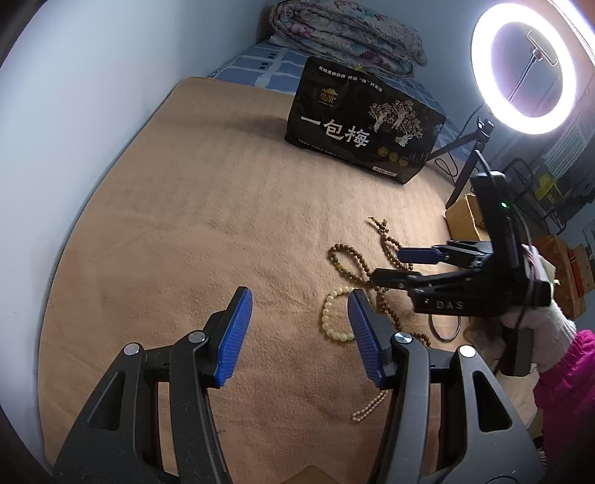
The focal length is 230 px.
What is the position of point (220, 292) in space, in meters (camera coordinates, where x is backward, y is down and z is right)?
(-0.210, 0.055, -0.076)

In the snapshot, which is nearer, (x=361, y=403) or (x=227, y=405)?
(x=227, y=405)

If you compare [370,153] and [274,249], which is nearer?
[274,249]

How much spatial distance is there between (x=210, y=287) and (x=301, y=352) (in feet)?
0.354

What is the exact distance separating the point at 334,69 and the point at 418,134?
6.50 inches

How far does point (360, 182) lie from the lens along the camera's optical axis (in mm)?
346

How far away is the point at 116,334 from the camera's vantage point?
0.155 metres

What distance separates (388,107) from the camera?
0.927 ft

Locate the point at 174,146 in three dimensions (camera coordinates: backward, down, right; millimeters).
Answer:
(-288, -133, -185)

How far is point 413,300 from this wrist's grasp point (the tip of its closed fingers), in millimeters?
95

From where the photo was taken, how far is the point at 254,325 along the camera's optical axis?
0.203 meters

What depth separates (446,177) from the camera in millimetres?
456

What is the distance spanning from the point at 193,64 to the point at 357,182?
1.519 ft

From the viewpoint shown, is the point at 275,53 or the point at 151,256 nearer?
the point at 151,256

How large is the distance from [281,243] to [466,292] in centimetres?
19.1

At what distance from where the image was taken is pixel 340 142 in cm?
33.6

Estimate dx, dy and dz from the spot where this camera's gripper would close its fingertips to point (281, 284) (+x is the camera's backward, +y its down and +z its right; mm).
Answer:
(-100, 15, -17)

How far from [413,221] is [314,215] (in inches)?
6.74

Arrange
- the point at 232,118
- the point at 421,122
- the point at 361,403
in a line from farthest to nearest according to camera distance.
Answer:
the point at 232,118 > the point at 421,122 > the point at 361,403

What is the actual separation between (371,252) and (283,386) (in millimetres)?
189

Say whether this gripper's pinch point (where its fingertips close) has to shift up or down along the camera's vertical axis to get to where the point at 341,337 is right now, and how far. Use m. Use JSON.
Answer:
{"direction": "down", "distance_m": 0.069}

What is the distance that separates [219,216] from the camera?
0.251 meters

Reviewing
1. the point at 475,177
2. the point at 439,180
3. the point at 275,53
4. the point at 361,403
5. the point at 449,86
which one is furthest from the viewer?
the point at 449,86

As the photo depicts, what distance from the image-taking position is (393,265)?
0.280 metres

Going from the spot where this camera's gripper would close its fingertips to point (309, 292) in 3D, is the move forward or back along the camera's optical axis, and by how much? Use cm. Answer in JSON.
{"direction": "forward", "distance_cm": 10.3}

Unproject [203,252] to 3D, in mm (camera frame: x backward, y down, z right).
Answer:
(-225, 18, -100)

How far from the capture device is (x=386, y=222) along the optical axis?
0.313m
